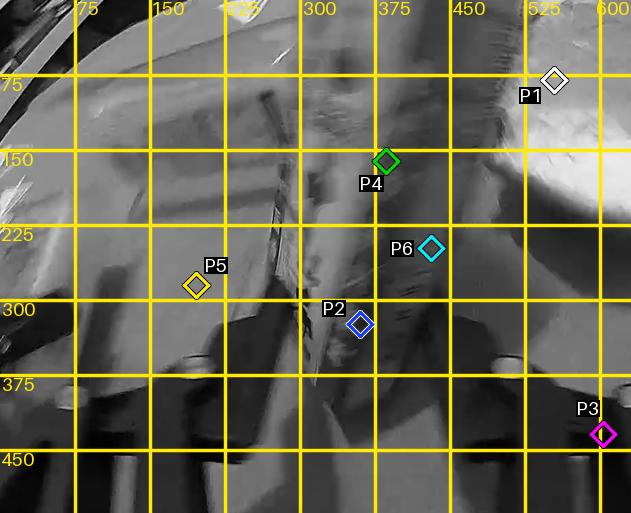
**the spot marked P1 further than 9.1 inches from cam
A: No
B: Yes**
A

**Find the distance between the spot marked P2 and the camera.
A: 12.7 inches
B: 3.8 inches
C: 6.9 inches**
B

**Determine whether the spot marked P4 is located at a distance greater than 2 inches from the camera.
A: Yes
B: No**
A

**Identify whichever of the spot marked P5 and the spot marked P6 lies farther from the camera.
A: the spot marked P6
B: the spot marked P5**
B

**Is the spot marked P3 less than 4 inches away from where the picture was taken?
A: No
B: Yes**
B

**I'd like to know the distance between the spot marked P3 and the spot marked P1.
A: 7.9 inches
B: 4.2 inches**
B

